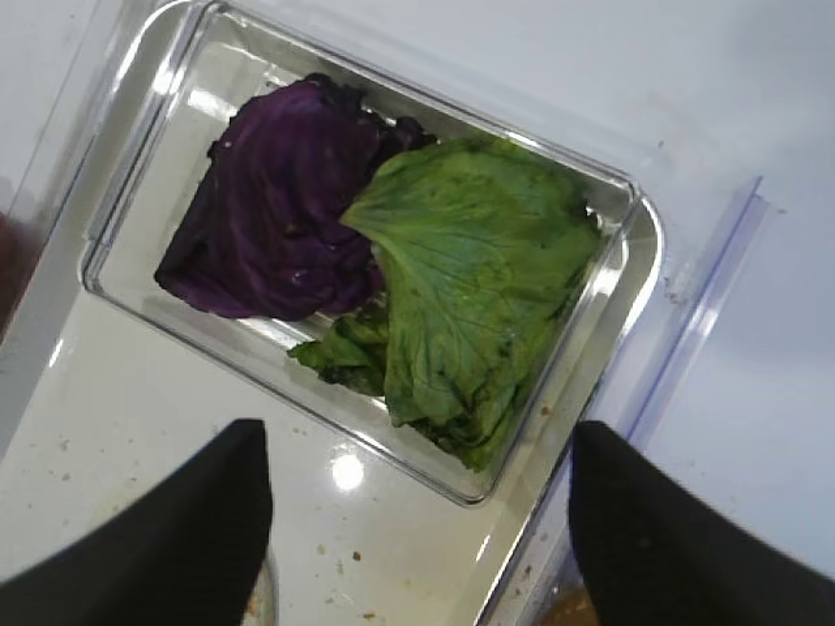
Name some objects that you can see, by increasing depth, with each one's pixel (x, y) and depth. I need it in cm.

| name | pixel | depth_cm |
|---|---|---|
| green lettuce leaf | [482, 243] | 26.2 |
| purple cabbage | [261, 234] | 26.8 |
| green lettuce leaf | [351, 354] | 27.2 |
| clear plastic container | [118, 162] | 31.8 |

